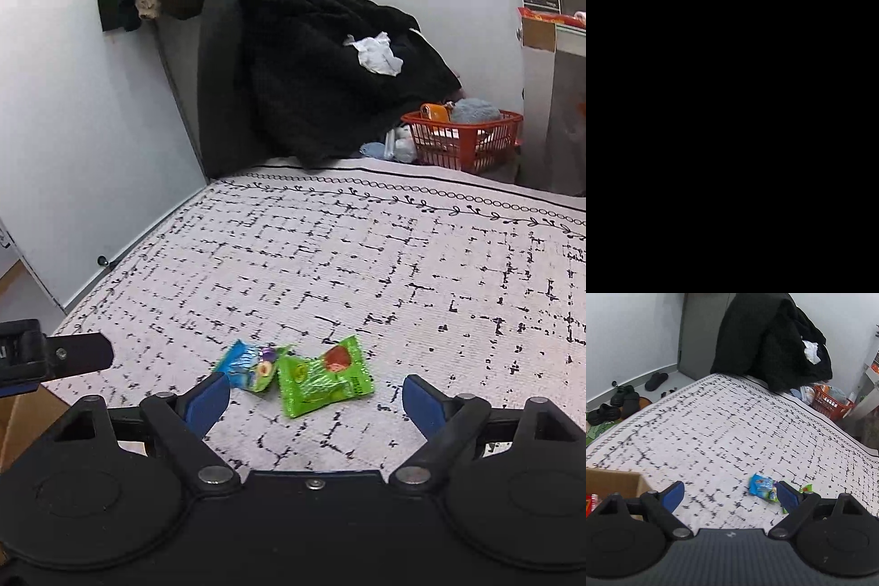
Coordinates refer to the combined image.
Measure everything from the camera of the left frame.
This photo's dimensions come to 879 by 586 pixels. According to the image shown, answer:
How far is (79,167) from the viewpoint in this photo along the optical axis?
1073 millimetres

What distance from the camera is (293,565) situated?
0.118 ft

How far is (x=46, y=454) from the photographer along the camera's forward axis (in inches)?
2.06

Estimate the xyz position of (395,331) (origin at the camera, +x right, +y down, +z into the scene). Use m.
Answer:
(0.080, 0.030, 0.257)

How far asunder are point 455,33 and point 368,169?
50.8cm

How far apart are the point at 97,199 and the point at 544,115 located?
1.447 metres

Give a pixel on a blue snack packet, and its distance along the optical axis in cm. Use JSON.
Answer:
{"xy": [248, 364], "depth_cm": 25.1}

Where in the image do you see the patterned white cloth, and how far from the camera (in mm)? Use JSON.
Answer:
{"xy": [396, 271], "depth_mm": 303}

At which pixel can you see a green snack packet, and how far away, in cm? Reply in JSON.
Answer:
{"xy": [324, 377], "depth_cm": 22.5}

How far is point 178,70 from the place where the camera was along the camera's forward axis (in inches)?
45.94

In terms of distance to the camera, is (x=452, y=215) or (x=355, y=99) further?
(x=355, y=99)

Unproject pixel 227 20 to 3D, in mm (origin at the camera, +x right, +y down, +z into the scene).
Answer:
(-104, -398, 364)

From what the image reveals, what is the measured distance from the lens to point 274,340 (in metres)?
0.287

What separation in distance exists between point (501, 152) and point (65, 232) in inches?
55.74

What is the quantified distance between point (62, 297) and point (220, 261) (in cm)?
117.6

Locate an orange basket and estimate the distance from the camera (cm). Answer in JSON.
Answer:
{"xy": [464, 136], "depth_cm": 36.6}

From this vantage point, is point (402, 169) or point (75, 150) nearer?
point (402, 169)

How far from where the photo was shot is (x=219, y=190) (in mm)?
521

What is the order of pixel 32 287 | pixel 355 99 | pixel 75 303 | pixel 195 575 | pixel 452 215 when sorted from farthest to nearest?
pixel 32 287 > pixel 75 303 > pixel 355 99 > pixel 452 215 > pixel 195 575

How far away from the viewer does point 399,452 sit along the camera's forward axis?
0.187 metres

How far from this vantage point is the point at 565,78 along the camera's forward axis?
401mm
